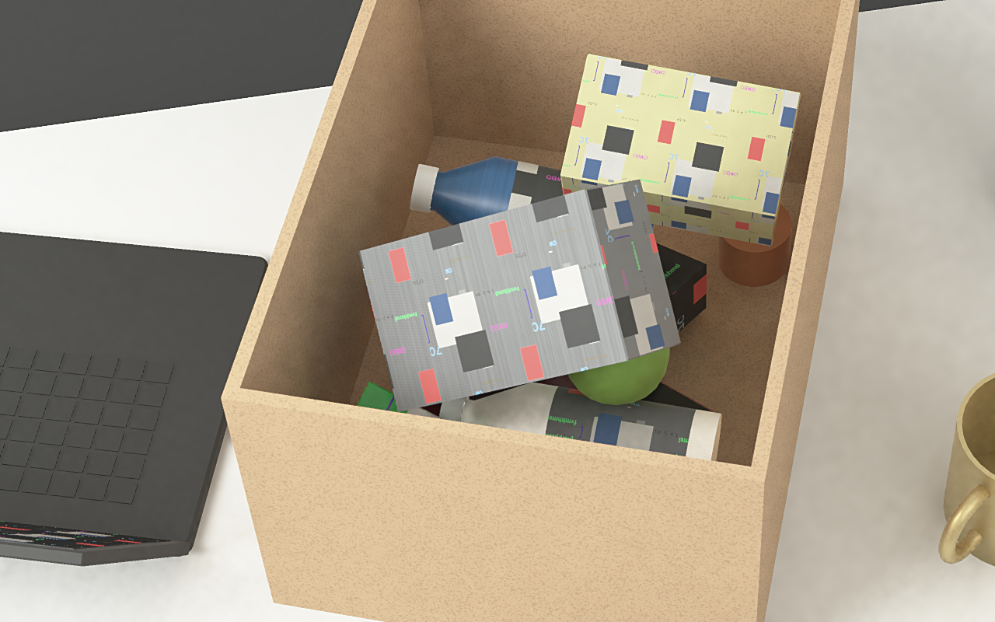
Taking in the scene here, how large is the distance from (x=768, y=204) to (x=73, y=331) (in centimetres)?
48.5

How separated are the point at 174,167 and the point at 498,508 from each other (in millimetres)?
487

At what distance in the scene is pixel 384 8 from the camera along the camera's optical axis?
151.5cm

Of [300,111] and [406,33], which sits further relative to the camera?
[300,111]

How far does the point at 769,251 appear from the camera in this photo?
158.5 centimetres

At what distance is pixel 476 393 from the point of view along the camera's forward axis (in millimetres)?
1365

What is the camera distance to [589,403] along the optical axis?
4.718 feet

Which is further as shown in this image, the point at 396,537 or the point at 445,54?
the point at 445,54

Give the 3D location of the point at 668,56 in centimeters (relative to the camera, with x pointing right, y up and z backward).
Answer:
(11.4, 16.9, -159.3)

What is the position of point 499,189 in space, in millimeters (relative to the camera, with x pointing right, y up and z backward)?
(1, 77, -1519)

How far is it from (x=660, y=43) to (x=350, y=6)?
0.405m

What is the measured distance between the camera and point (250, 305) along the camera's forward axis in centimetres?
161.6

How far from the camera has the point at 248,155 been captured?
1.714 m

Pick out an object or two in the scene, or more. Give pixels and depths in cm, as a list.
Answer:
- mug (972, 480): 142.8 cm

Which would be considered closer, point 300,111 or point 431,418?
point 431,418

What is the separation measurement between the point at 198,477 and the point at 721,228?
36.9 cm

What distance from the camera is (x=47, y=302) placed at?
1.628m

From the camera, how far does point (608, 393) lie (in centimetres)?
140.9
